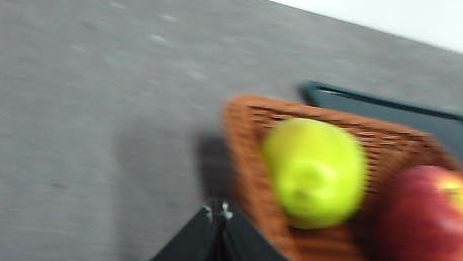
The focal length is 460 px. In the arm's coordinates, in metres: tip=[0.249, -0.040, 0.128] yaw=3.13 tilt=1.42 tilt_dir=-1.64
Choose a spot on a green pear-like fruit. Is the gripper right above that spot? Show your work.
Green pear-like fruit: at (315, 161)
Where the gripper would land: below the image
Error right in the image ≈ 0.074 m
Error up in the image ≈ 0.117 m
Image right, in the arm's axes = (cos(yaw), sin(yaw)) = (cos(3.13), sin(3.13)) = (-1.000, 0.012)
Image up, in the arm's axes = (-sin(yaw), cos(yaw)) = (-0.012, -1.000)
Move = error right × image right + error up × image up = 0.074 × (-1.000, 0.012) + 0.117 × (-0.012, -1.000) = (-0.075, -0.116) m
Goal = tip + move = (0.249, -0.040) + (-0.075, -0.116) = (0.174, -0.156) m
Distance to move = √((-0.075)² + (-0.116)²) = 0.138 m
Lined up (within 0.02 m)? 0.138 ≥ 0.02, so no
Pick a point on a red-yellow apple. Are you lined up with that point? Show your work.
Red-yellow apple: at (443, 233)
Where the gripper would land: below the image
Error right in the image ≈ 0.154 m
Error up in the image ≈ 0.095 m
Image right, in the arm's axes = (cos(yaw), sin(yaw)) = (cos(3.13), sin(3.13)) = (-1.000, 0.012)
Image up, in the arm's axes = (-sin(yaw), cos(yaw)) = (-0.012, -1.000)
Move = error right × image right + error up × image up = 0.154 × (-1.000, 0.012) + 0.095 × (-0.012, -1.000) = (-0.155, -0.093) m
Goal = tip + move = (0.249, -0.040) + (-0.155, -0.093) = (0.094, -0.133) m
Distance to move = √((-0.155)² + (-0.093)²) = 0.181 m
Lined up (within 0.02 m)? 0.181 ≥ 0.02, so no
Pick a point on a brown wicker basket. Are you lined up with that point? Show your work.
Brown wicker basket: at (333, 253)
Where the gripper would land: below the image
Error right in the image ≈ 0.117 m
Error up in the image ≈ 0.117 m
Image right, in the arm's axes = (cos(yaw), sin(yaw)) = (cos(3.13), sin(3.13)) = (-1.000, 0.012)
Image up, in the arm's axes = (-sin(yaw), cos(yaw)) = (-0.012, -1.000)
Move = error right × image right + error up × image up = 0.117 × (-1.000, 0.012) + 0.117 × (-0.012, -1.000) = (-0.118, -0.116) m
Goal = tip + move = (0.249, -0.040) + (-0.118, -0.116) = (0.131, -0.156) m
Distance to move = √((-0.118)² + (-0.116)²) = 0.165 m
Lined up (within 0.02 m)? 0.165 ≥ 0.02, so no
